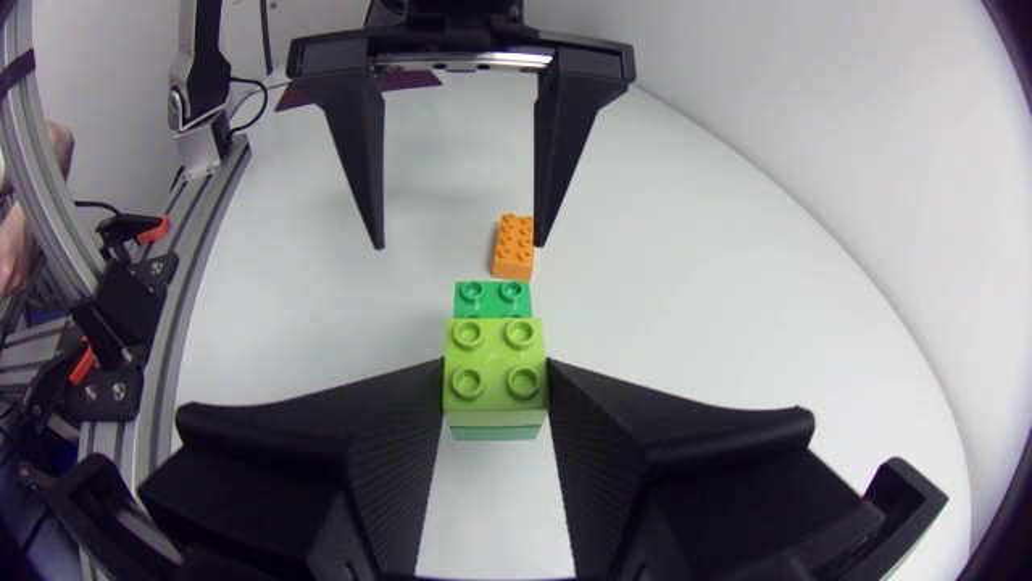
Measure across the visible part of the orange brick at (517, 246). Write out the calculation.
Real size ≈ 3.3 cm
Edge pixels: (495, 244), (535, 249)
Size in the image = √((535 − 495)² + (249 − 244)²) = 40 px
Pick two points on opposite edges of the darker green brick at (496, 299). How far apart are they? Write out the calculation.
Real size ≈ 3.0 cm
Edge pixels: (455, 299), (529, 299)
Size in the image = 529 − 455 = 74 px
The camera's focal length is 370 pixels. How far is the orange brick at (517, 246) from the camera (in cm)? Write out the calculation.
Depth = focal length × real size ÷ size in the image = 370 × 3.3 ÷ 40 = 30.5 cm
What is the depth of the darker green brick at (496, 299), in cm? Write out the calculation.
Depth = focal length × real size ÷ size in the image = 370 × 3.0 ÷ 74 = 15.0 cm
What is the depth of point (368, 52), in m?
0.129
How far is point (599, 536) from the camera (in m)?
0.053
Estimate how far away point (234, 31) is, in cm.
173.1
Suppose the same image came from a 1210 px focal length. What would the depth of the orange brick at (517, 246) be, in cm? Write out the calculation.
Depth = focal length × real size ÷ size in the image = 1210 × 3.3 ÷ 40 = 99.8 cm
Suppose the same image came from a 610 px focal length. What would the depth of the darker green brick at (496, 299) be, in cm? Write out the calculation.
Depth = focal length × real size ÷ size in the image = 610 × 3.0 ÷ 74 = 24.7 cm
